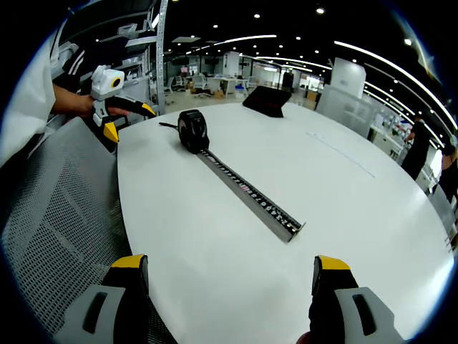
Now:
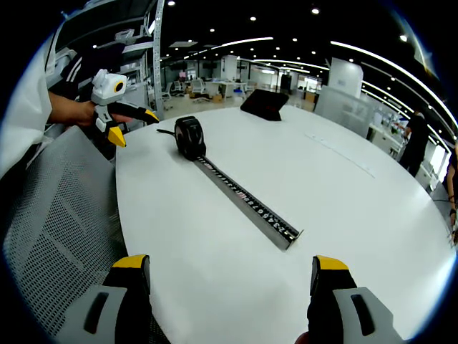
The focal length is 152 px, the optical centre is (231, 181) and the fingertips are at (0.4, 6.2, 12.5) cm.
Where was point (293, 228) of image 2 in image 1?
[296, 221]
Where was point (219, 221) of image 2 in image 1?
[222, 213]
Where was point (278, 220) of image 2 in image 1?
[280, 212]
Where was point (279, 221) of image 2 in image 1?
[282, 213]
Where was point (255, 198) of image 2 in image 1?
[258, 190]
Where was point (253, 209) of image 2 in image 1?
[256, 201]
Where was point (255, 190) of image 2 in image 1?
[258, 183]
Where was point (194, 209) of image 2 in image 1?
[197, 201]
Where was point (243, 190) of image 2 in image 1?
[246, 183]
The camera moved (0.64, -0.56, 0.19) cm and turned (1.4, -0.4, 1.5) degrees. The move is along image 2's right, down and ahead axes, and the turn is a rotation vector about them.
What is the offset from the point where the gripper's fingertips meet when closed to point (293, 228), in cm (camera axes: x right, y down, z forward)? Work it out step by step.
Same point in image 1: (296, 221)
Lens distortion: small
Without the rotation = (296, 221) rotated by (-1.4, 0.4, -1.5) degrees = (299, 223)
Parallax in x = 299 − 293 = 6 px, too small to triangulate
Depth ≈ 17.2 cm
Right of the camera ≈ 7.8 cm
Down from the camera ≈ 5.8 cm
From the fingertips = (right, down, depth) − fingertips = (7.8, 5.8, 17.2) − (0.4, 6.2, 12.5) = (7.4, -0.4, 4.7) cm
Between the fingers? no
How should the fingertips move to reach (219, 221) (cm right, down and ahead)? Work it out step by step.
Same point in image 1: (222, 213)
Lens distortion: small
Without the rotation = (222, 213) rotated by (-1.4, 0.4, -1.5) degrees = (224, 217)
Parallax in x = 224 − 219 = 5 px, too small to triangulate
Depth ≈ 19.2 cm
Right of the camera ≈ -1.6 cm
Down from the camera ≈ 5.2 cm
From the fingertips = (right, down, depth) − fingertips = (-1.6, 5.2, 19.2) − (0.4, 6.2, 12.5) = (-2.0, -1.0, 6.7) cm
Between the fingers? no
